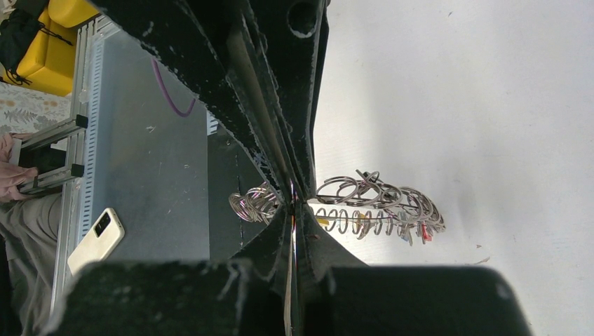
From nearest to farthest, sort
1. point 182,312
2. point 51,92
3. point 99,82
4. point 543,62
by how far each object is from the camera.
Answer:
point 182,312, point 543,62, point 99,82, point 51,92

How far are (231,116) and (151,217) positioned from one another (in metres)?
0.56

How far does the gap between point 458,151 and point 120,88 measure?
0.72 meters

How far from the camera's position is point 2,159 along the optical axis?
77.7 centimetres

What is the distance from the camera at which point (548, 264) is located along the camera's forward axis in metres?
0.31

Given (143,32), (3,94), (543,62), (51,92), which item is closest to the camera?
(143,32)

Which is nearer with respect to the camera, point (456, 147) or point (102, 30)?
point (456, 147)

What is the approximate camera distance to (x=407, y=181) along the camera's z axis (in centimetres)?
39.0

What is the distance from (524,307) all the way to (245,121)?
37.2 centimetres

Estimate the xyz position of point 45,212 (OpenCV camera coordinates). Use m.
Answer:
(-0.664, 0.118, 0.789)

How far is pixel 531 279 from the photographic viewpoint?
12.45 inches

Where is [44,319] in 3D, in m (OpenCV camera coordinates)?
(-0.646, 0.388, 0.764)

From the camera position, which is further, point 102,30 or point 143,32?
point 102,30

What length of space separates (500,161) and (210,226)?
43.2 centimetres

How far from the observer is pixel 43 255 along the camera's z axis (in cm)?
79.8

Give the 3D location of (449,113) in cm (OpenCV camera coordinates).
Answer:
(19.4, -6.9, 38.3)

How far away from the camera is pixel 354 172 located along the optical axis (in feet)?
1.39

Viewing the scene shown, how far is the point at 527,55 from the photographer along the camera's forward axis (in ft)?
1.17

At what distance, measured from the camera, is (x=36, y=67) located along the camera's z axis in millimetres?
1898

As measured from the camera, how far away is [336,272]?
33 mm

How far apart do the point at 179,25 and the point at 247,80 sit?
0.02 m

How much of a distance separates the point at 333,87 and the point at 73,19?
2.20 metres

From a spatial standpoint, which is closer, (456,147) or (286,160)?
(286,160)
